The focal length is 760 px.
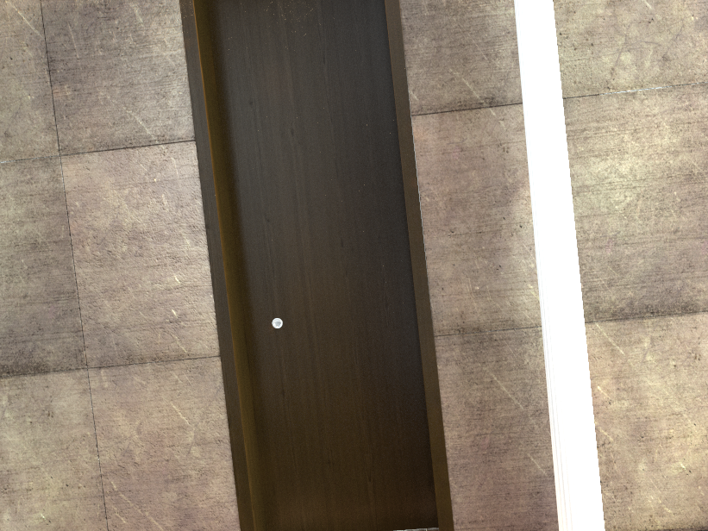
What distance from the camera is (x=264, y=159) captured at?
12.2ft

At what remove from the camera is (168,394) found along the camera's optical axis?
3.62 metres

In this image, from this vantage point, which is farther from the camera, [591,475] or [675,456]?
[675,456]

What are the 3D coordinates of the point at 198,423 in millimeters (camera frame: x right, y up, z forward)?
(-727, -741, 3616)

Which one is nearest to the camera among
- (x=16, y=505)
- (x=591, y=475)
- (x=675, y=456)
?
(x=591, y=475)

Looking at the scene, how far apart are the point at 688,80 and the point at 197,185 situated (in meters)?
2.23

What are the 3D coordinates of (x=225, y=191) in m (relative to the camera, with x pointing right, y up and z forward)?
(-0.62, 0.36, 3.69)

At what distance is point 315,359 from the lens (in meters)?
3.78

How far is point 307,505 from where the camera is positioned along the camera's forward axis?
3.85 m

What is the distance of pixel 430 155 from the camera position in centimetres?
342

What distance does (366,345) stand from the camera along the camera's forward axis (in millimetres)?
3756

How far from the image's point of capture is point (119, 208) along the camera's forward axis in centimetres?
356

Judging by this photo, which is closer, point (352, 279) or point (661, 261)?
point (661, 261)

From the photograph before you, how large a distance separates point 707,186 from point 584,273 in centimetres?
65

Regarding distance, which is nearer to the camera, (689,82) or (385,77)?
(689,82)

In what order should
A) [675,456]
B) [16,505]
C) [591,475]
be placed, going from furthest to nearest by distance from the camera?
[16,505], [675,456], [591,475]

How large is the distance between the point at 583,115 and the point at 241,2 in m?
1.70

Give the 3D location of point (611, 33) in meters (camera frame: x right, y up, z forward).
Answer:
(1.13, 1.02, 3.31)

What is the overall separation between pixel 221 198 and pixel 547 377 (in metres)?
1.68

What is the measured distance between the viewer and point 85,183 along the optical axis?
3559 millimetres

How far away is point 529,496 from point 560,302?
99 centimetres

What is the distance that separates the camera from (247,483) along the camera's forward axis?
11.9ft

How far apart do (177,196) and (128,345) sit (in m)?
0.74
